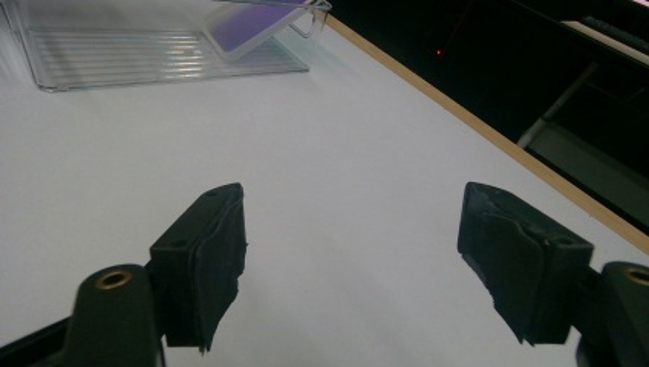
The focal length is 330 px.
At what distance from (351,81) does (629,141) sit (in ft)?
5.513

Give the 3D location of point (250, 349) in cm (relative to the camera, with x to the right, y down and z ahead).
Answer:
(-3.5, 7.9, 15.6)

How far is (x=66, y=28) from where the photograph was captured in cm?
29.8

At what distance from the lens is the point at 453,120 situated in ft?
1.357

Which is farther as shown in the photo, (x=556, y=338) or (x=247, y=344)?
(x=247, y=344)

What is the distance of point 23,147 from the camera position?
196 millimetres

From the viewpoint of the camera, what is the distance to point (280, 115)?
0.304m

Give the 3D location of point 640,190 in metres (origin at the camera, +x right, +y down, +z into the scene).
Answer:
(1.285, 0.029, 1.342)

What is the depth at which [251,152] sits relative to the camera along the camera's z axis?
25.6 centimetres

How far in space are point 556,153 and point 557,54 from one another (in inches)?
16.94

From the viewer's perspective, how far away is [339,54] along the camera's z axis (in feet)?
1.486

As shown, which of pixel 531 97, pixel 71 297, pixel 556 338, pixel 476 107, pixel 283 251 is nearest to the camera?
pixel 556 338

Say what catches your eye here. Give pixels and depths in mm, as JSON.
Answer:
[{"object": "tray", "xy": [153, 52], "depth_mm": 313}]

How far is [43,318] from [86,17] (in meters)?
0.305

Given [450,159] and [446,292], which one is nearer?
[446,292]

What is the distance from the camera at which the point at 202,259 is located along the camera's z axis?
0.066m

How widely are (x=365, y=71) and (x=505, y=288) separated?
39.7 centimetres

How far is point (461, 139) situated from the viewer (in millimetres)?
381
